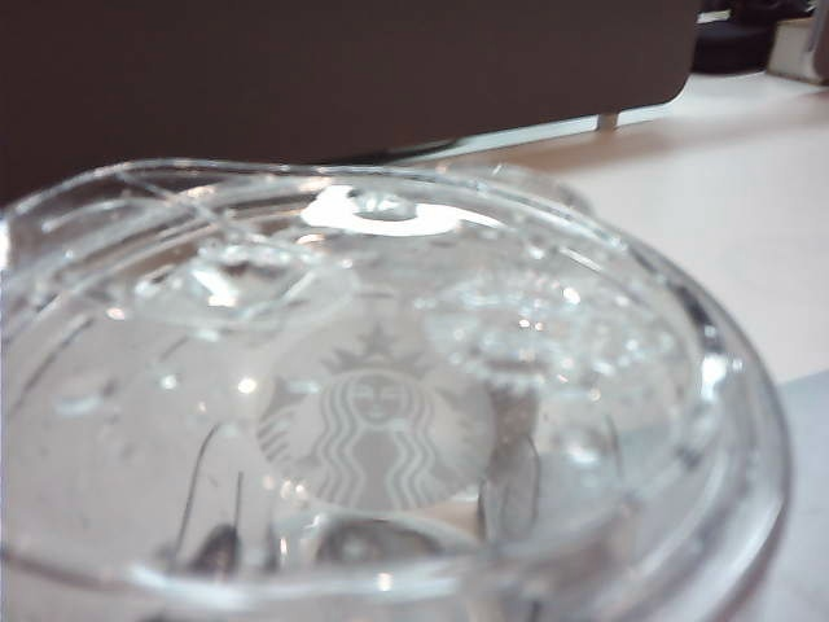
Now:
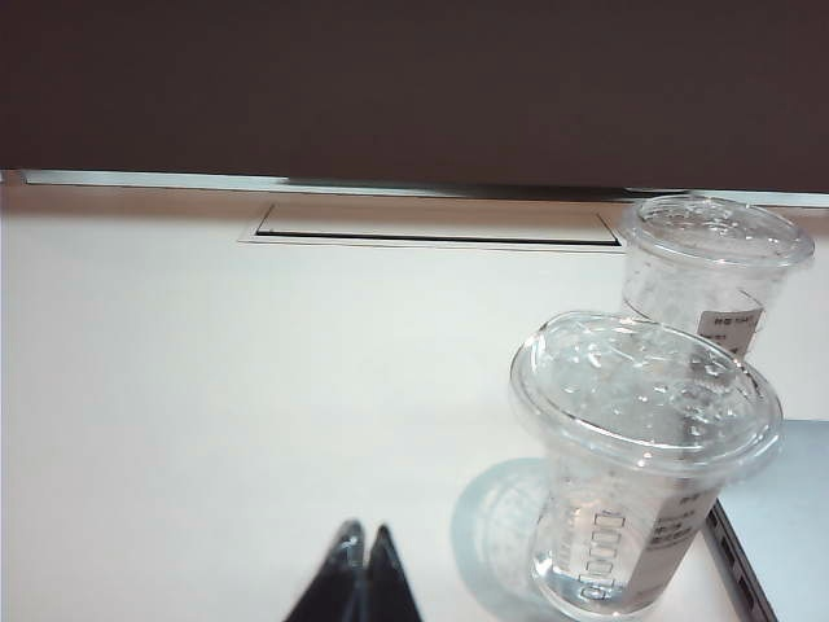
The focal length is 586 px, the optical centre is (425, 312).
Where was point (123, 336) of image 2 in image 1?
out of view
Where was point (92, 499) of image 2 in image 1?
out of view
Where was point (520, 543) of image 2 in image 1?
out of view
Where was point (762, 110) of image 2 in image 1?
[507, 36]
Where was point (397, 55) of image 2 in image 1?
[34, 32]
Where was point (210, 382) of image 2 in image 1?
out of view
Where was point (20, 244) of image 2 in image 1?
out of view
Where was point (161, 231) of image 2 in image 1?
out of view
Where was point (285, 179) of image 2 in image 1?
out of view
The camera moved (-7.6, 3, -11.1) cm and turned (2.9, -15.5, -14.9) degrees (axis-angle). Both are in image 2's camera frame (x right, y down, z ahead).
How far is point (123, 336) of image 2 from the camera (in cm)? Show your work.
Same point in image 1: out of view, so can't triangulate
Depth by eye ≈ 42.8 cm
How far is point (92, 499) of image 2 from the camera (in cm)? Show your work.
Same point in image 1: out of view, so can't triangulate
Depth by eye ≈ 29.7 cm
